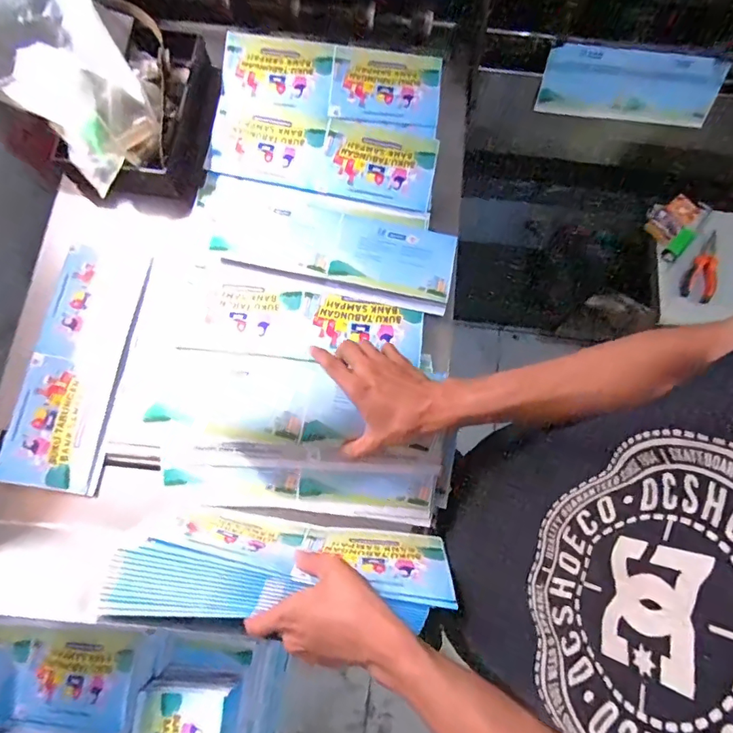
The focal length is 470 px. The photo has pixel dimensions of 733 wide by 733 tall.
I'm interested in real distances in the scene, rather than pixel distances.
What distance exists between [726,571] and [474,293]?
128.9cm

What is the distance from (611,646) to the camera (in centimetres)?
28.3

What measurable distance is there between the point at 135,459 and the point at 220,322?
7.85 inches

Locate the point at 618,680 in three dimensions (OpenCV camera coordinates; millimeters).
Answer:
(146, 181, 274)

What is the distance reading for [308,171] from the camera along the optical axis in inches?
26.02

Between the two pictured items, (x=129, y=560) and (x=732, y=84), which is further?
(x=732, y=84)

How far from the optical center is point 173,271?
0.64 m

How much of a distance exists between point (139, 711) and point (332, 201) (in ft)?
2.50

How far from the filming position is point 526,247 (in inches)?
51.82

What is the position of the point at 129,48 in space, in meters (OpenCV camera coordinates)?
(-0.317, -0.425, 0.635)

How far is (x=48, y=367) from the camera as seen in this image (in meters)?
0.61

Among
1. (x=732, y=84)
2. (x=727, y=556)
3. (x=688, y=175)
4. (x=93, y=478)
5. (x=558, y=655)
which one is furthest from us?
(x=688, y=175)

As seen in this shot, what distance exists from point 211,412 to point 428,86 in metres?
0.56

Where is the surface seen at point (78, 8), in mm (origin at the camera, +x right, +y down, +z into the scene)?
(-360, -448, 594)

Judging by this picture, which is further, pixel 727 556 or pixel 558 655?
pixel 558 655

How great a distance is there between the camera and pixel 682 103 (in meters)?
0.91

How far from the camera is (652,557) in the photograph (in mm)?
281

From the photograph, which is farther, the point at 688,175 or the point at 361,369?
the point at 688,175

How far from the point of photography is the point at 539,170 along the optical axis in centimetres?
109.5

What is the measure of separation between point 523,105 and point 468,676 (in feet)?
3.14

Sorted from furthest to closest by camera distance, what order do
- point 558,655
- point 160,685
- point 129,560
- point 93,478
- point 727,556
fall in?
point 160,685 → point 93,478 → point 129,560 → point 558,655 → point 727,556

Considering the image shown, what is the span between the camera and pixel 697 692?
230 millimetres

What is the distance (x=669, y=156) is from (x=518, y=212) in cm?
33.1
